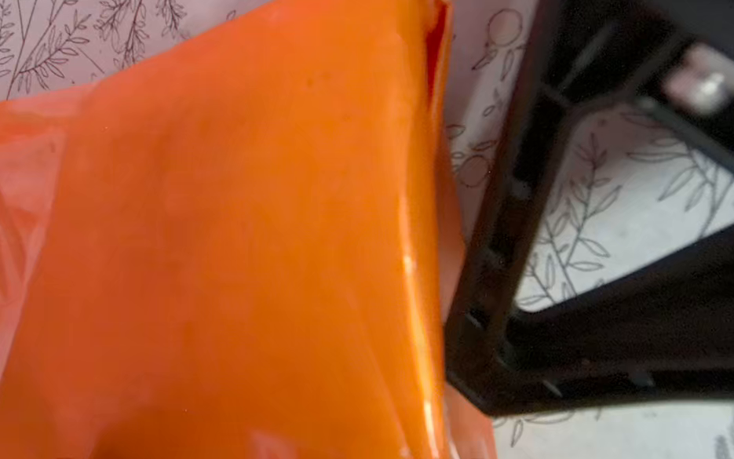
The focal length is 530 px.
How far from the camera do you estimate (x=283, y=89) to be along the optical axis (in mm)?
81

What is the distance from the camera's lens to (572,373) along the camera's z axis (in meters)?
0.101

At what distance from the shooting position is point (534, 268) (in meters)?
0.138

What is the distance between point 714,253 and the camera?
9.3 cm

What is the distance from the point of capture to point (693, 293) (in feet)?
0.305

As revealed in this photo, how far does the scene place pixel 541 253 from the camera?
13.7 cm

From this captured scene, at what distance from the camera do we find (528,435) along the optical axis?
0.145m

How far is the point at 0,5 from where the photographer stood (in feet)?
0.550

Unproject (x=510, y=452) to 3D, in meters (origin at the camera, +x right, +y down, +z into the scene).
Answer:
(0.034, 0.052, 0.147)

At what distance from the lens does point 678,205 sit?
0.424ft
